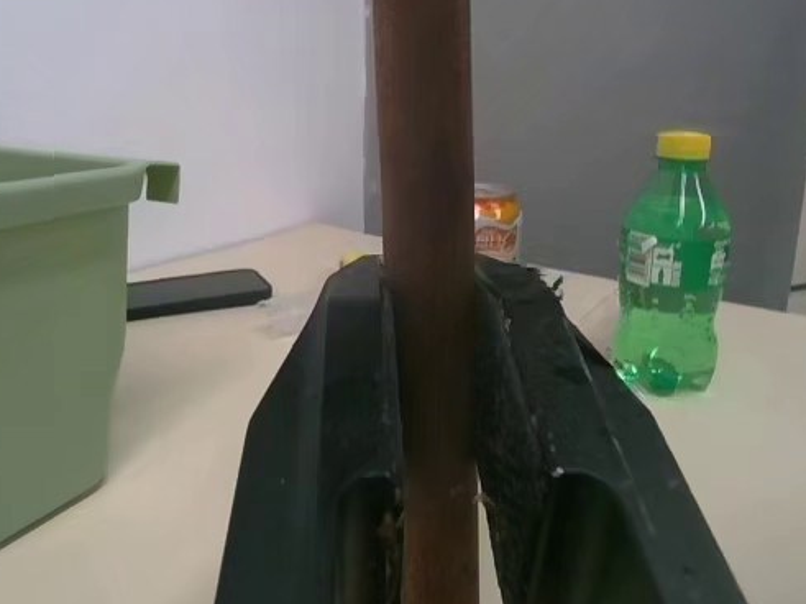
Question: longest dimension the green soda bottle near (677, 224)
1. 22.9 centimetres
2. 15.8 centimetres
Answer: 2

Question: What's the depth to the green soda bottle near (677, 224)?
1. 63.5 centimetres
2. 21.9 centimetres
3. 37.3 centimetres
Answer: 3

